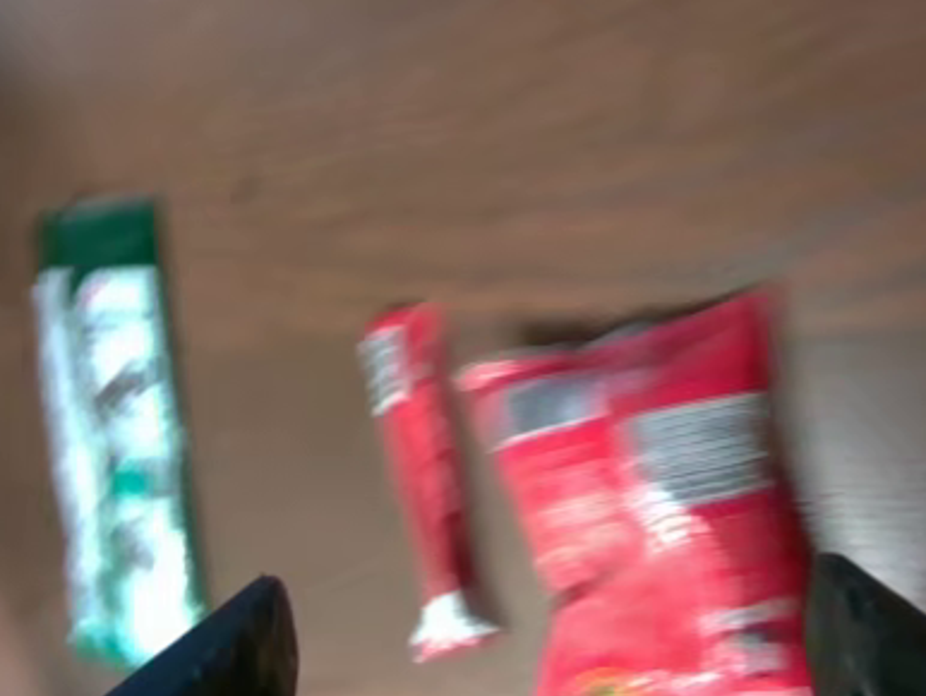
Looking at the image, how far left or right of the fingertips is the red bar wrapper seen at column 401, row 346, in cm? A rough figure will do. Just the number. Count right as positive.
-6

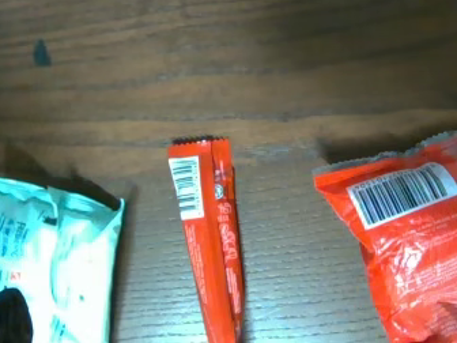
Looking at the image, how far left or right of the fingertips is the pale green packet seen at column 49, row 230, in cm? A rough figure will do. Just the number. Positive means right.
-10

